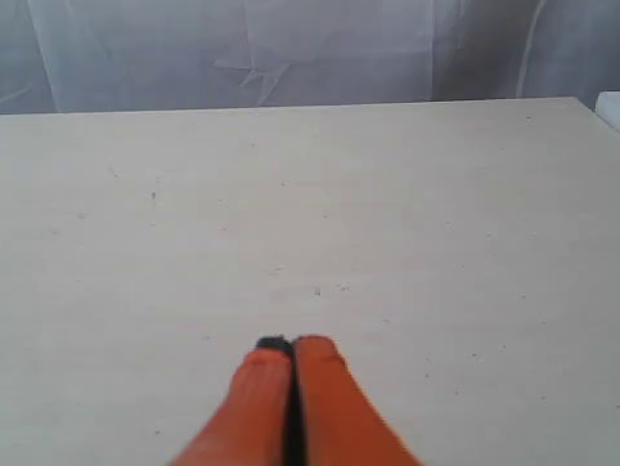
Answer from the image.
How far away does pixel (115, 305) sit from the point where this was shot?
Around 40.8 centimeters.
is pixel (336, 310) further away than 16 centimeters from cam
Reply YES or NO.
YES
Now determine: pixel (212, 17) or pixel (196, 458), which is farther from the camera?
Looks like pixel (212, 17).
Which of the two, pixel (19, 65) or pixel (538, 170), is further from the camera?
Pixel (19, 65).
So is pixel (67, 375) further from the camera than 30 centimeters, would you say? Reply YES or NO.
YES
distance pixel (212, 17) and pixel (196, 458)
Around 71.1 centimeters.
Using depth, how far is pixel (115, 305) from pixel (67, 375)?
Looks like 6.0 centimeters.
